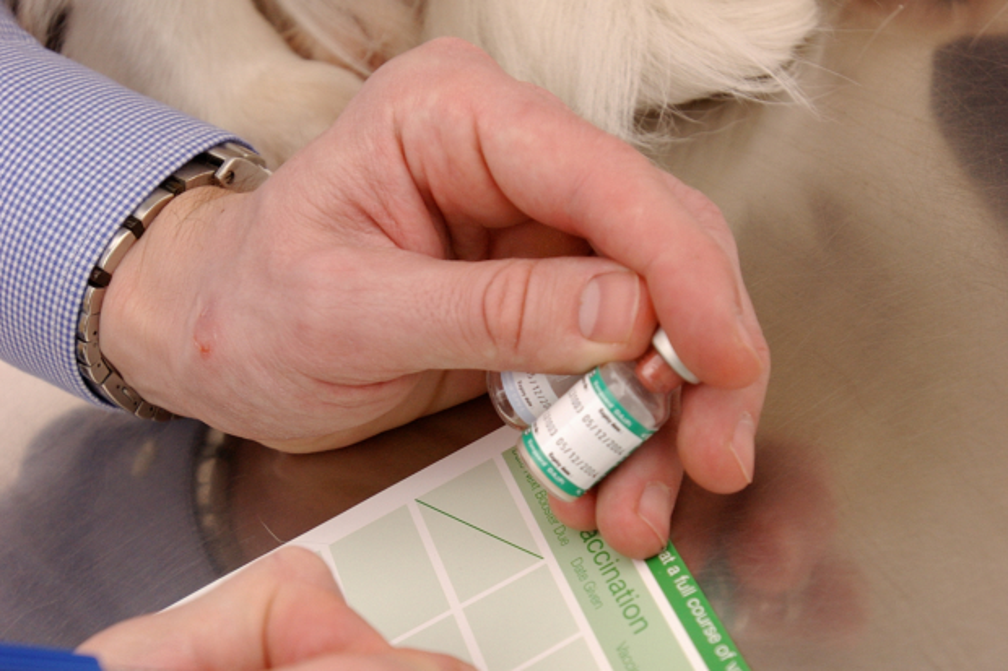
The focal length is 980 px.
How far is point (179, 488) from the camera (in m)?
0.222
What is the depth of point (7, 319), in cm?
22.1
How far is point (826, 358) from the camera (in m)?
0.207
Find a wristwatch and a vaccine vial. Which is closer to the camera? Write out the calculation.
Wristwatch: pixel (88, 322), depth ≈ 21.1 cm
Vaccine vial: pixel (602, 419), depth ≈ 16.9 cm
Compare the depths: 16.9 < 21.1
Answer: vaccine vial
